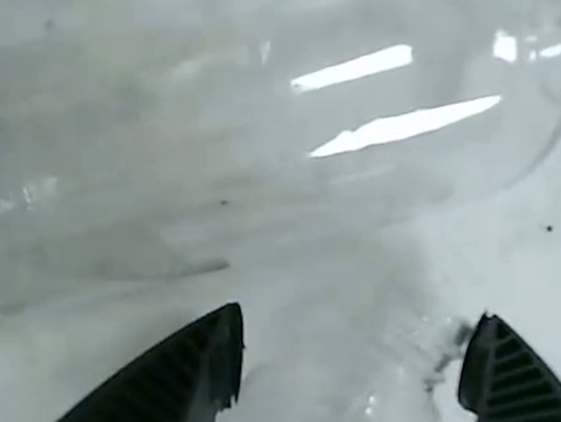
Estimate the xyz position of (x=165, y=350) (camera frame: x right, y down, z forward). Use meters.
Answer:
(-0.021, 0.026, 0.117)

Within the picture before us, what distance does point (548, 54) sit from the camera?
0.14 m

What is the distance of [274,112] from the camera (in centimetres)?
13.6

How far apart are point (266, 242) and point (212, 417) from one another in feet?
0.13

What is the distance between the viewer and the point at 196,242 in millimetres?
138

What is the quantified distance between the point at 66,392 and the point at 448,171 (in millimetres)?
95

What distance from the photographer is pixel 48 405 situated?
0.444ft

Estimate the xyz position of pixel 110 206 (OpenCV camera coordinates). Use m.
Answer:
(-0.036, -0.001, 0.135)

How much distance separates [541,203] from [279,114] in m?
0.06

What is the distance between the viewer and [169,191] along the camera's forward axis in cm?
13.6

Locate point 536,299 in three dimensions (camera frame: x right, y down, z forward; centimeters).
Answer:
(5.7, 2.0, 14.2)

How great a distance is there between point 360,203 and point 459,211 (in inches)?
0.86

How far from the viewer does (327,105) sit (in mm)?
138

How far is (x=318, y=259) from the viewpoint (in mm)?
143

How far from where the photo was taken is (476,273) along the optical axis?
141 millimetres

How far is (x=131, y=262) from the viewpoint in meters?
0.14

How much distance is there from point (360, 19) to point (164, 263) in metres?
0.07
